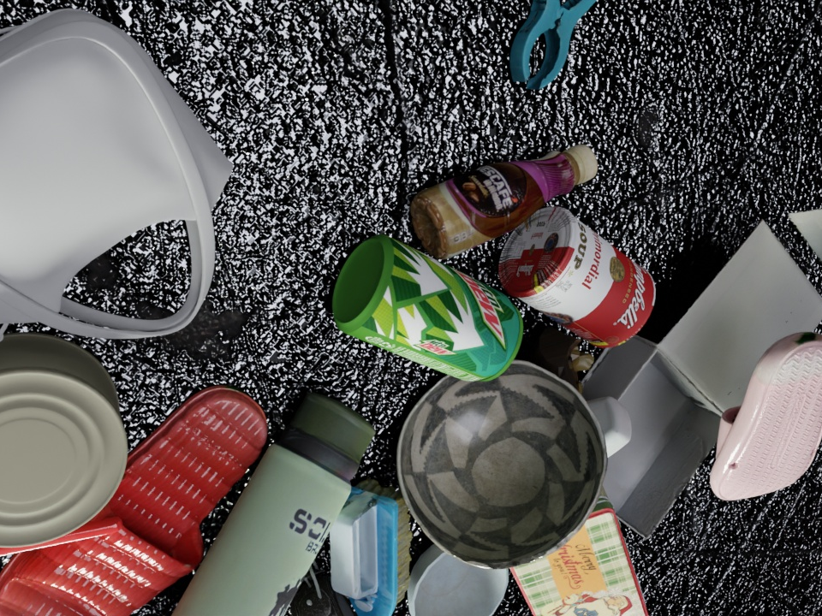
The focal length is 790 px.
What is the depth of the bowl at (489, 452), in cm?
69.7
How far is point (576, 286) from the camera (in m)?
0.658
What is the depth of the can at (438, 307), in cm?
64.4
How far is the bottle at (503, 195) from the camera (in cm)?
66.0
